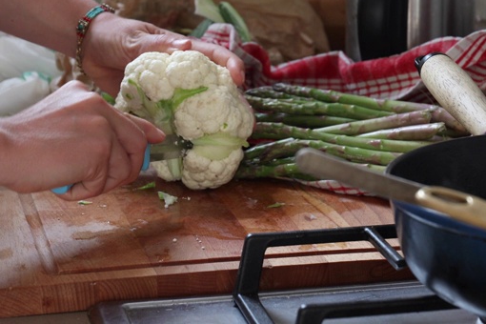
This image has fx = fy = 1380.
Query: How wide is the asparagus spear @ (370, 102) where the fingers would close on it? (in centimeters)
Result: approx. 1.1 centimeters
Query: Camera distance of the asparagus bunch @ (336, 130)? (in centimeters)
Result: approx. 151.9 centimeters
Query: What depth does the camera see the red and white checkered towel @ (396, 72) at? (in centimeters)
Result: approx. 165.4 centimeters
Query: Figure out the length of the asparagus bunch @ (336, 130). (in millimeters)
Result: approx. 228 millimeters
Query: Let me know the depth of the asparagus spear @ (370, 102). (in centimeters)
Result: approx. 154.4 centimeters
